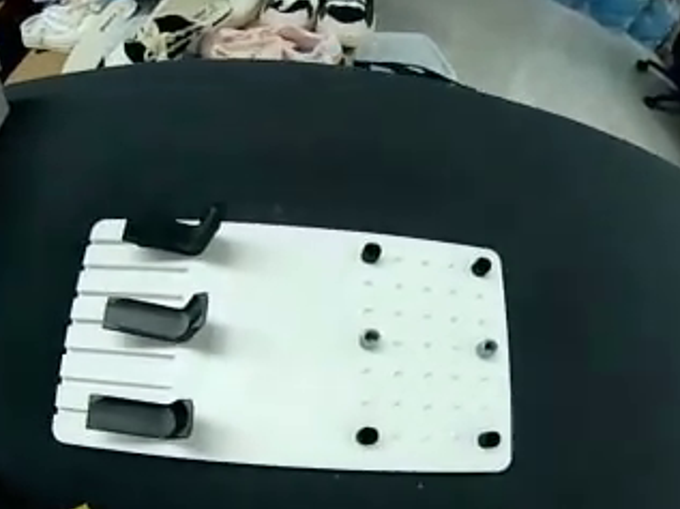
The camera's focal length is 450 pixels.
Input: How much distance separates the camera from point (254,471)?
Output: 24.3 cm
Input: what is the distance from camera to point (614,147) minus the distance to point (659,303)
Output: 8.9 cm
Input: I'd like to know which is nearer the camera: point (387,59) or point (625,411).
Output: Point (625,411)
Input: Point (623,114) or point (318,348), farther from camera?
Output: Point (623,114)
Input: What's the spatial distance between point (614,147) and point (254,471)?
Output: 48.3 cm
